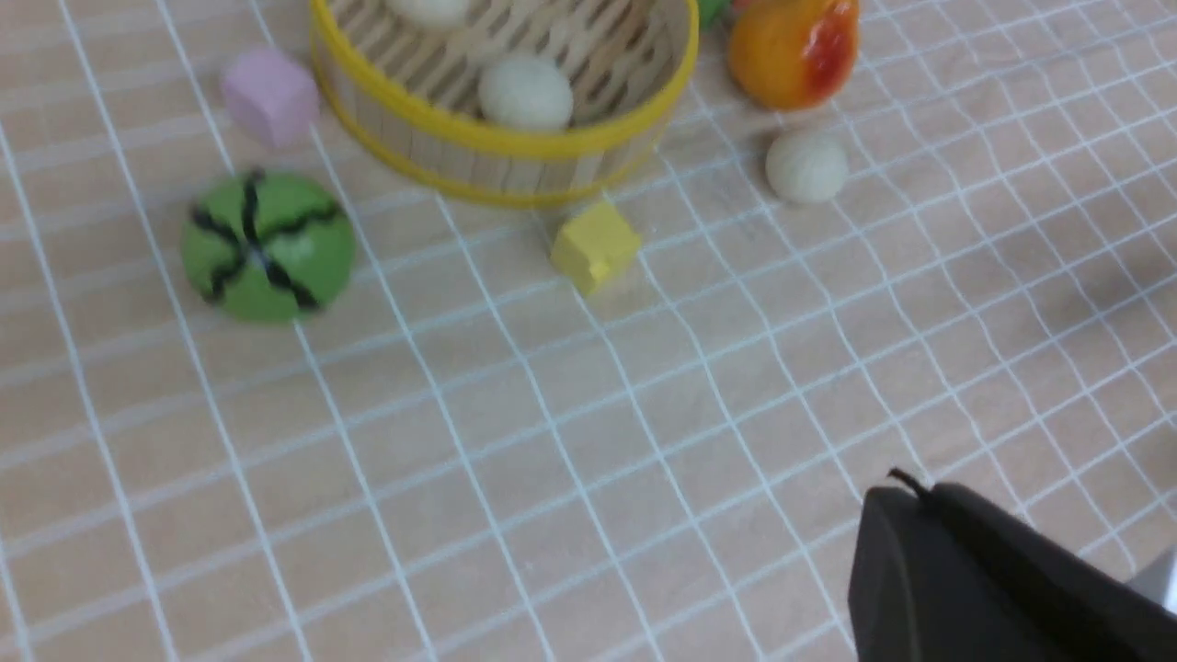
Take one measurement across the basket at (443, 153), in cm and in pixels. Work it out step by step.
Actual span ≈ 18.7 cm
Edges: (329, 103), (675, 103)
Apparent span = 675 − 329 = 346 px
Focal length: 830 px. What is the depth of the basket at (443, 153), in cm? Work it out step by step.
Distance = focal length × actual span / apparent span = 830 × 18.7 / 346 = 44.9 cm
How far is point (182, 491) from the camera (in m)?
0.373
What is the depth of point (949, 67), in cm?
64.3
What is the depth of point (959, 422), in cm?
51.0
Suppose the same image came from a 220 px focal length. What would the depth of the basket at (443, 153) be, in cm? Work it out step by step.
Distance = focal length × actual span / apparent span = 220 × 18.7 / 346 = 11.9 cm
